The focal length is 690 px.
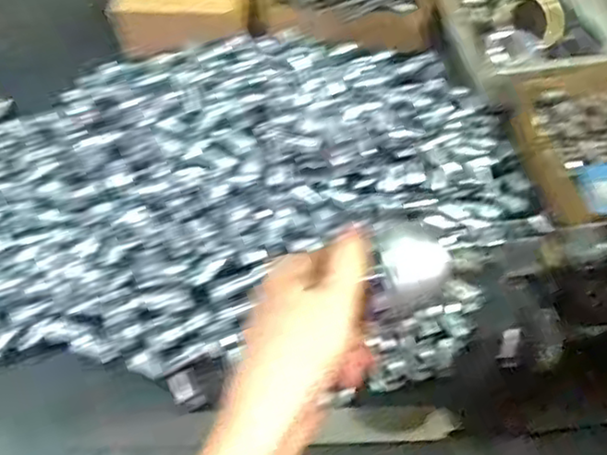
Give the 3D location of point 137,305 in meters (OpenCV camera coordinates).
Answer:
(-0.122, 0.058, 0.531)

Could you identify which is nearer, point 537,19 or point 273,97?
point 273,97

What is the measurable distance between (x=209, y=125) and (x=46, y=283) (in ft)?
0.558

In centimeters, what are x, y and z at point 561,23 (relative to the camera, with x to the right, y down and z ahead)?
(25.7, -20.4, 65.8)

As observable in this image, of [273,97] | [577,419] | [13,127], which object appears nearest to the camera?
[577,419]

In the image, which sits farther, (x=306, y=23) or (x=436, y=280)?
(x=306, y=23)

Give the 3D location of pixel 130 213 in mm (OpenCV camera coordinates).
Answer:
(-130, -11, 544)

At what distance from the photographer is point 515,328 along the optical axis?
0.489 metres

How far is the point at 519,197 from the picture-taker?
573mm

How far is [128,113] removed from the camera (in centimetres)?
58.8

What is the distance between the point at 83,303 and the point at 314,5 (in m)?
0.373

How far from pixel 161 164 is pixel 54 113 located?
0.153 m

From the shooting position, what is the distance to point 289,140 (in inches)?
21.77

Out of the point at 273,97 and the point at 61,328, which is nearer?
the point at 61,328

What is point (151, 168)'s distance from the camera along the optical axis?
0.553m

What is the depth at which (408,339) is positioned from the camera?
49.3cm

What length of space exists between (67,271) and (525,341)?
34.3 centimetres

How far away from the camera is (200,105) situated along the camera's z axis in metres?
0.574

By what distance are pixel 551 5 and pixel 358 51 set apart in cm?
19.9

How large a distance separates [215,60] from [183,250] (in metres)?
0.216

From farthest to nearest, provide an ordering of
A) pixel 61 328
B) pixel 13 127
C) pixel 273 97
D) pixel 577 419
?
pixel 13 127, pixel 273 97, pixel 61 328, pixel 577 419

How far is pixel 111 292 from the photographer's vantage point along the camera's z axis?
53.5cm

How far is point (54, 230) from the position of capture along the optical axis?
1.832 ft
